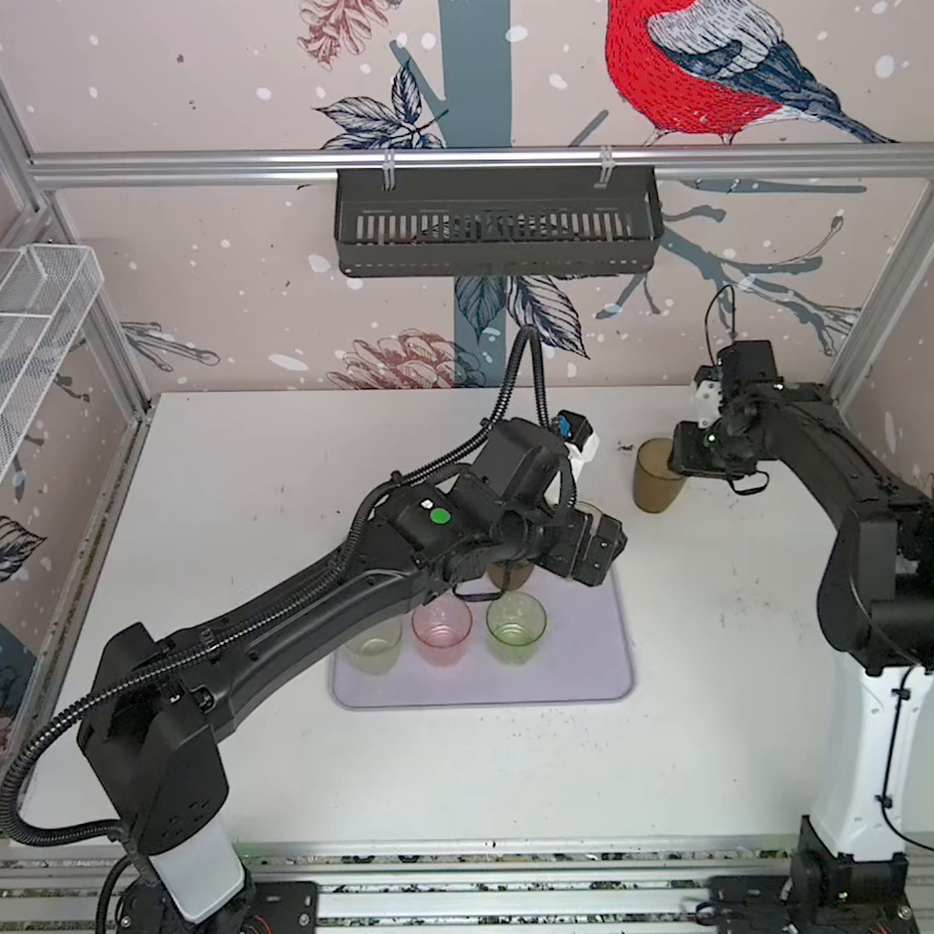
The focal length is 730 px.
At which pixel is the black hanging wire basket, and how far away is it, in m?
(604, 221), 0.952 m
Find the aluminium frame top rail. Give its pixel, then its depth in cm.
(50, 166), 93.5 cm
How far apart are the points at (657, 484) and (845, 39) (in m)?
0.580
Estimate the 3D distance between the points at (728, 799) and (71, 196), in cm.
112.0
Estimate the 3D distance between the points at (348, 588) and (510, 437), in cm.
17.6
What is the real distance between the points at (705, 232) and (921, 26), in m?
0.320
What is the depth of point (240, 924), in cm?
66.7
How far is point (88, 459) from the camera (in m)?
1.170
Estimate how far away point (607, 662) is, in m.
0.920
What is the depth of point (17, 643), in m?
0.950
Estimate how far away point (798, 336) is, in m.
1.190
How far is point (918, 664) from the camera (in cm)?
59.3
